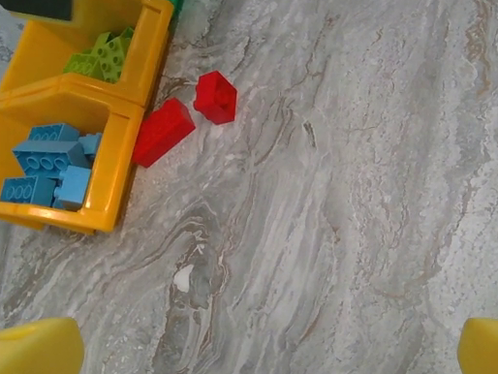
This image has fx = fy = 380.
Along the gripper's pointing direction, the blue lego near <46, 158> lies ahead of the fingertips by 0.264 m.
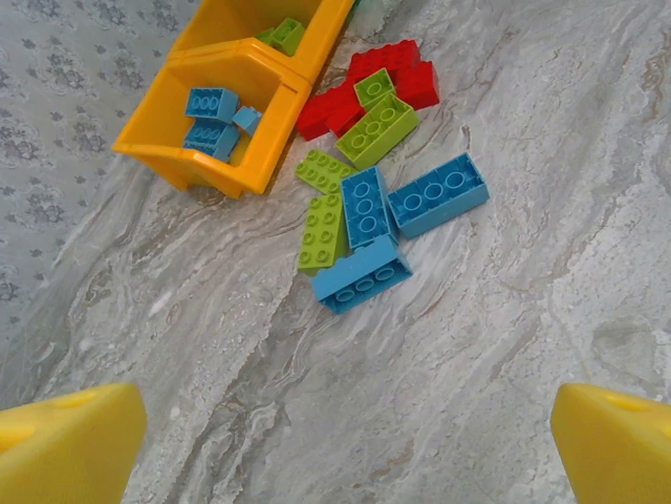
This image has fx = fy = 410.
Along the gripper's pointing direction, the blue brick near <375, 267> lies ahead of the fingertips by 0.172 m.
